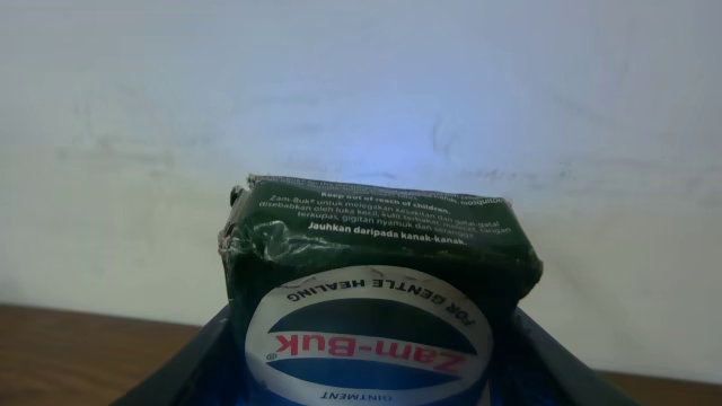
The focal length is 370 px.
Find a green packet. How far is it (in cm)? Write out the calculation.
Location: (381, 275)
Opposite edges: (227, 289), (530, 289)
Size in the image = 530 - 227 = 303 px
Actual size ≈ 5.9 cm
Distance from the camera = focal length * actual size / size in the image = 370 * 5.9 / 303 = 7.2 cm
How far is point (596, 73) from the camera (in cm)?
17.3
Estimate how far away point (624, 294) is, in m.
0.23
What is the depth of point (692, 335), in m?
0.24
